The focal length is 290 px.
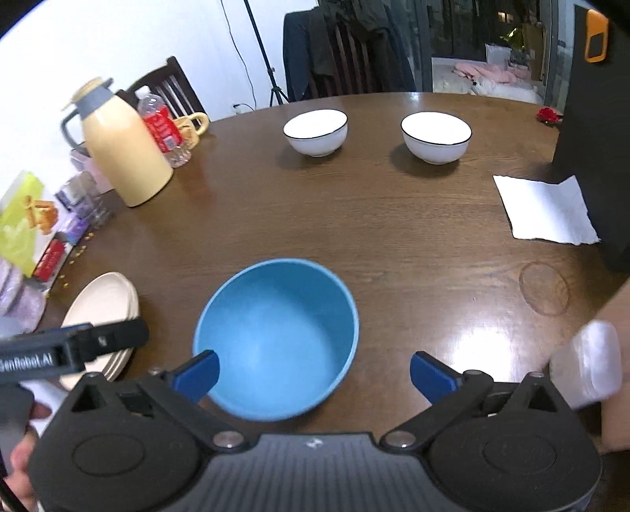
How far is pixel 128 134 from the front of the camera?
457mm

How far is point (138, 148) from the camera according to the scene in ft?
1.618

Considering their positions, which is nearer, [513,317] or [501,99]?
[513,317]

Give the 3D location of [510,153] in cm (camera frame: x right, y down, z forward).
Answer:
(36.3, -24.5, 41.7)

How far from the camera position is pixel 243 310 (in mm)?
302

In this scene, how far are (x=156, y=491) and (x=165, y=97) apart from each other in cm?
136.9

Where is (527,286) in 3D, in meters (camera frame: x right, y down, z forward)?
(0.254, 0.002, 0.284)

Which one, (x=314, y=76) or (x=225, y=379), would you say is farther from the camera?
(x=314, y=76)

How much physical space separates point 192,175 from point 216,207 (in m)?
0.176

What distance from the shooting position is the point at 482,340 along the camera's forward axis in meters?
0.269

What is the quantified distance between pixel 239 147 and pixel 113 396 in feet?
2.117

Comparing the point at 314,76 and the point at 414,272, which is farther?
the point at 314,76

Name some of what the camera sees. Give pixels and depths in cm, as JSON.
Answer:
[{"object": "paper napkin", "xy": [545, 208], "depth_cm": 33.4}, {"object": "wooden table", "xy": [393, 220], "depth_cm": 38.0}, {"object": "yellow jug", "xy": [124, 151], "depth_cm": 46.9}]

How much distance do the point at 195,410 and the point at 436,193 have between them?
42.2 cm

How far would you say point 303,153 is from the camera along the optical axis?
517mm

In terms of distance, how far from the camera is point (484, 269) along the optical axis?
0.311 meters

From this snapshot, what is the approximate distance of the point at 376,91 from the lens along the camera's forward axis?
1.146 meters

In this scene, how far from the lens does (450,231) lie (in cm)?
35.1
